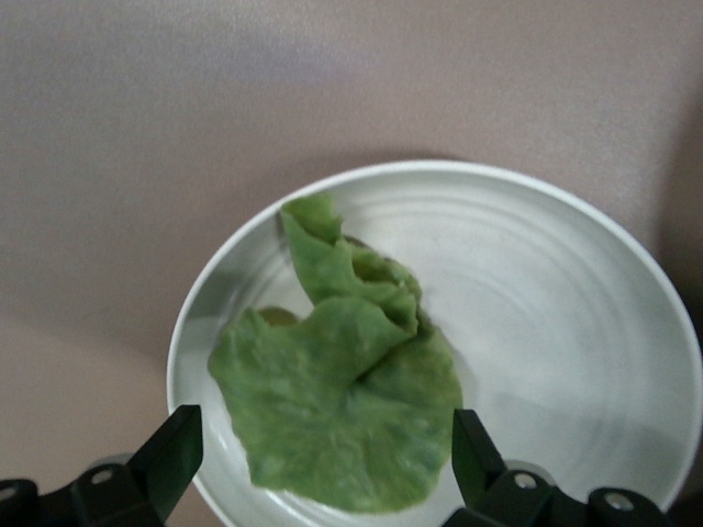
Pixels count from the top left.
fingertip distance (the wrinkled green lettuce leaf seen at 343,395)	14 millimeters
